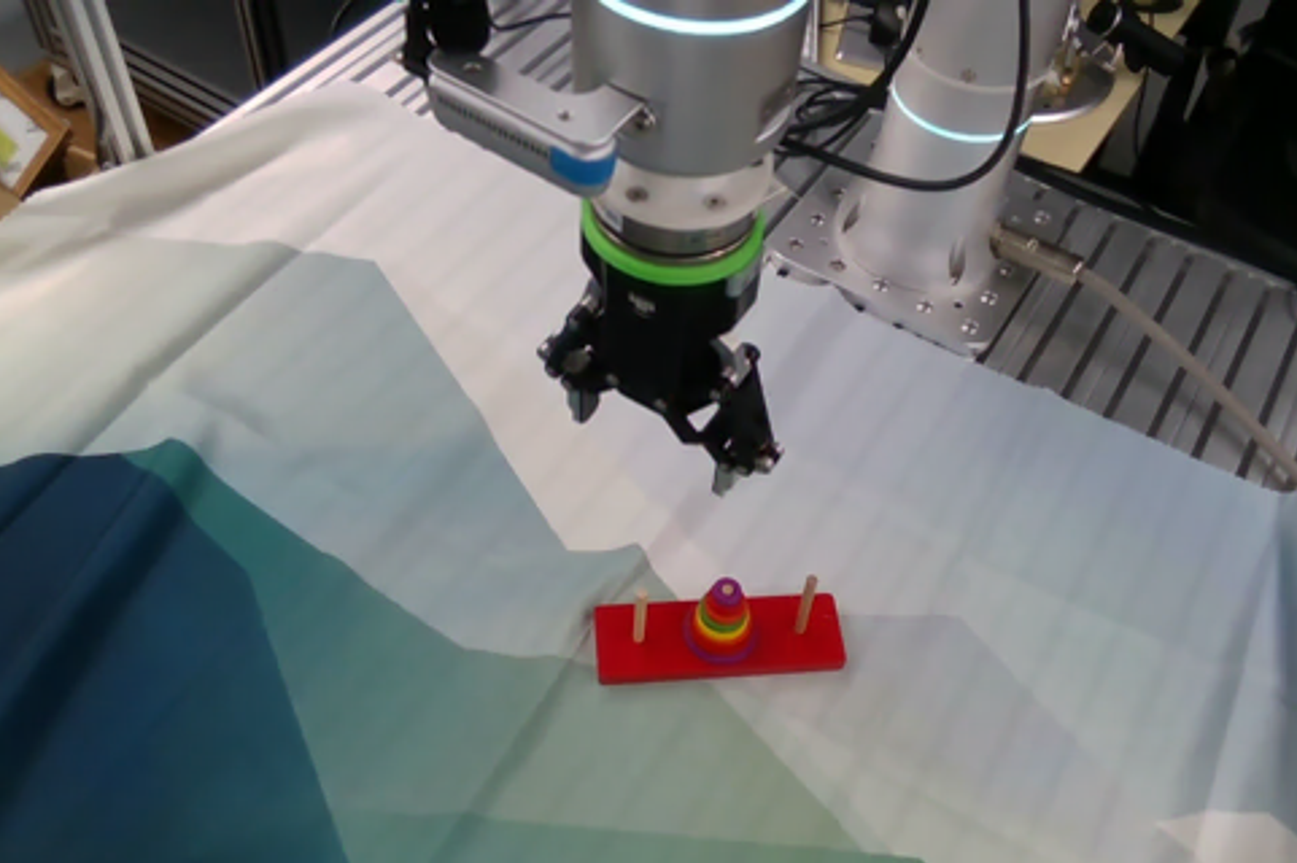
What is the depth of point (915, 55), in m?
0.998
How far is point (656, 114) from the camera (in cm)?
49.8
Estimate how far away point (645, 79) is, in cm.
48.6
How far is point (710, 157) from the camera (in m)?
0.516
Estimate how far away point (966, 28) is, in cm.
94.8
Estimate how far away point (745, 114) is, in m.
0.505
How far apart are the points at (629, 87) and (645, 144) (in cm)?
2.6
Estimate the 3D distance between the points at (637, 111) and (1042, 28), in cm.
56.0
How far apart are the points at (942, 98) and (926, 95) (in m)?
0.015
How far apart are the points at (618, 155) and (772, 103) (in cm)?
6.9
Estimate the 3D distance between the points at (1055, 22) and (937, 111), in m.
0.114
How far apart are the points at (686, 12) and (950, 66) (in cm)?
57.1
